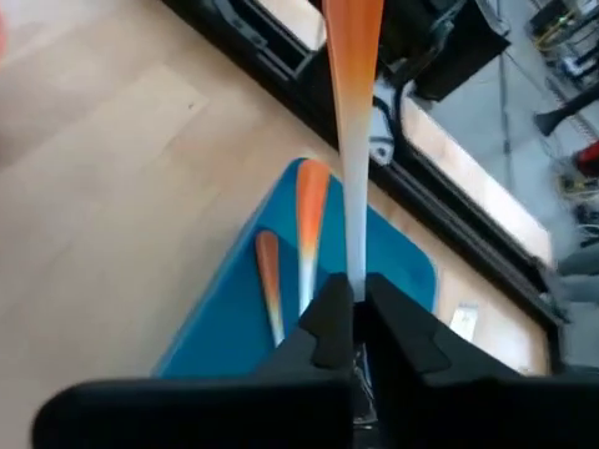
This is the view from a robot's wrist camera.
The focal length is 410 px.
Input: At what distance from the camera does the blue container at [292, 299] appear?
[A] 0.410 metres
[B] 0.273 metres
[C] 0.181 metres
[D] 0.121 metres
Output: [B]
Input: Of the spot at [245, 247] and the spot at [225, 362], which one is farther from the camera?
[A] the spot at [245, 247]
[B] the spot at [225, 362]
Output: [A]
Input: Can you estimate how far the spot at [458, 62] is from the blue container at [292, 299]?
[A] 2.508 metres
[B] 1.394 metres
Output: [A]
Input: Can you tell how far the spot at [116, 281] is from the camera?
[A] 0.120 metres
[B] 0.220 metres
[C] 0.066 metres
Output: [B]
